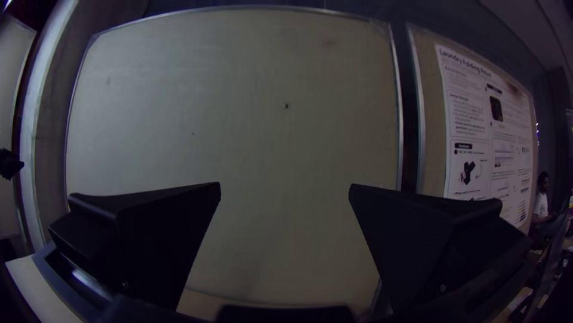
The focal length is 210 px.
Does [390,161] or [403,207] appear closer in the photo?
[403,207]

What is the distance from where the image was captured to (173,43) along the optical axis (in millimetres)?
647

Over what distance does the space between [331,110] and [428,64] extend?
17.60 inches

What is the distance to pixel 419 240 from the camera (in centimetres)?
5.1

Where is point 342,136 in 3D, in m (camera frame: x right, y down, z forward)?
(0.170, -0.001, 0.600)

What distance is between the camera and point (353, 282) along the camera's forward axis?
1.755 ft

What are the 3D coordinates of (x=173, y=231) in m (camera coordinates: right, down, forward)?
(-0.041, 0.035, 0.062)

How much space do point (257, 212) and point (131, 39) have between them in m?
0.91

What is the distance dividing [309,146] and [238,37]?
0.44 m

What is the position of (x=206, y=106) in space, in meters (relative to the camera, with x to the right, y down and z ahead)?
(-0.251, -0.096, 0.613)

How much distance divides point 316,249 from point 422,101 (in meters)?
0.59

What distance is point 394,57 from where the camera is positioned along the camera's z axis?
2.071 ft

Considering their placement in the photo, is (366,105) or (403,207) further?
(366,105)

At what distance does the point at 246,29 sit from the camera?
65.1 centimetres

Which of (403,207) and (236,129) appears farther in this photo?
(236,129)

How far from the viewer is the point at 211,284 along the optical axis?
533 mm

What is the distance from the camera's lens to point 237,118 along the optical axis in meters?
0.61

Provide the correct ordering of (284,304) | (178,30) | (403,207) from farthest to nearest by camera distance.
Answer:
1. (178,30)
2. (284,304)
3. (403,207)

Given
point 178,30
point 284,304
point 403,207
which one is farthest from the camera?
point 178,30

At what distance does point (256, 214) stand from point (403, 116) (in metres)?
0.56

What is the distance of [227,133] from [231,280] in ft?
1.60

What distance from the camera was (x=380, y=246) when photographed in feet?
0.24

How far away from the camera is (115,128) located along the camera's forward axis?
60.3 cm
